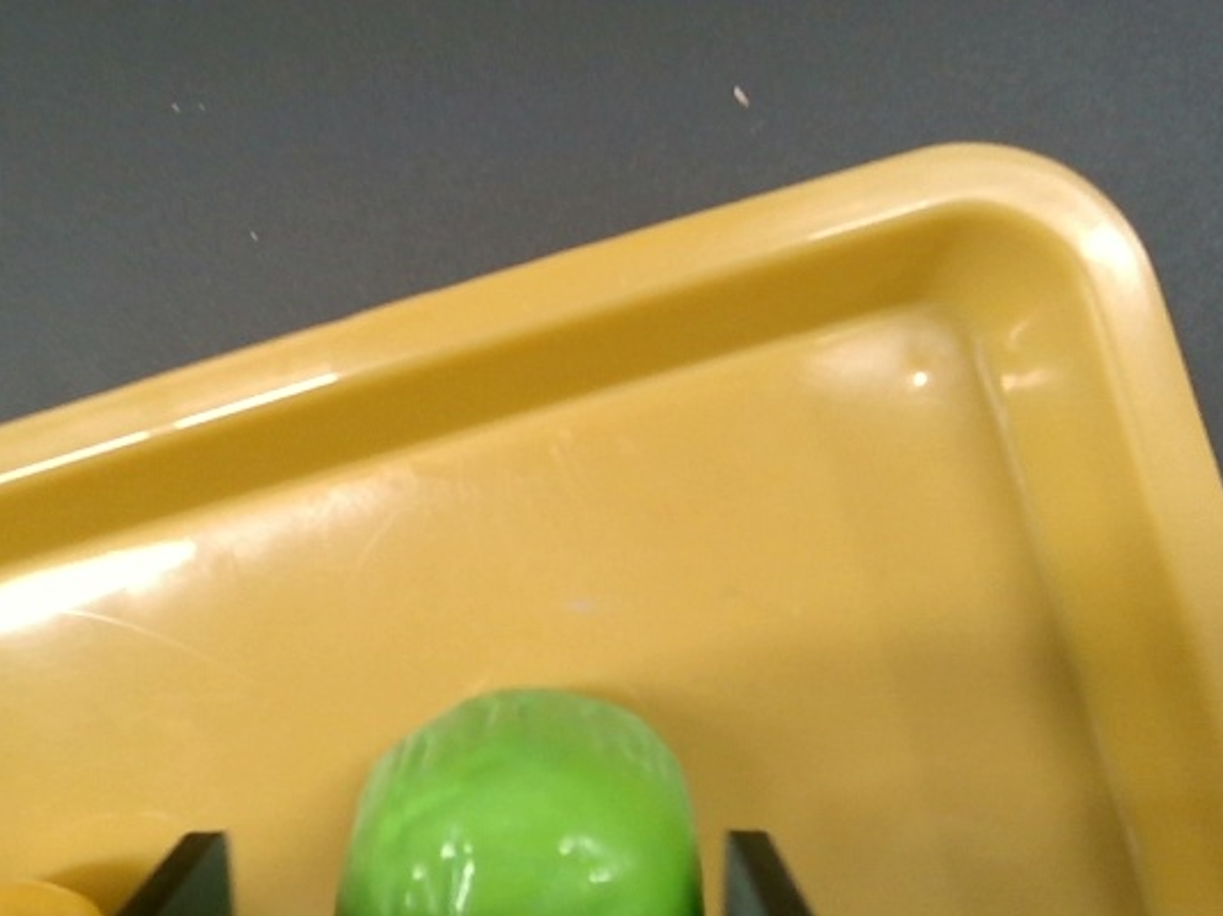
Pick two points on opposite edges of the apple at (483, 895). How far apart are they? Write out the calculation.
Real size ~ 5.7 cm
Edge pixels: (338, 895), (700, 895)
Size in pixels = 700 - 338 = 362 px
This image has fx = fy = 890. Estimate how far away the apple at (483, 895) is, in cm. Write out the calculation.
Depth = focal length * real size / size in pixels = 890 * 5.7 / 362 = 14.0 cm
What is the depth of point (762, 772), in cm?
19.8
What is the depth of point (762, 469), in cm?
20.1
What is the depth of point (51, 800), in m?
0.21
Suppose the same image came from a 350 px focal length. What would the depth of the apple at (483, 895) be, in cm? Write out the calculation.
Depth = focal length * real size / size in pixels = 350 * 5.7 / 362 = 5.5 cm
